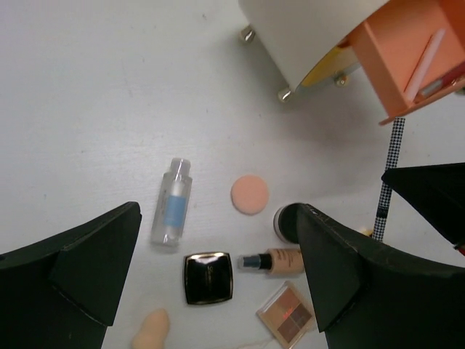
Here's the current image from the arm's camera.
To grab the black square compact at x=208, y=269 from the side while staying clear of the brown palette compact at x=286, y=314, approach from its left or right side, camera's view? Return JSON.
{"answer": "left"}
If the photo were rotated 90 degrees clockwise, would the brown palette compact at x=286, y=314 appear below or above the black square compact at x=208, y=269? Return JSON.
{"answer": "below"}
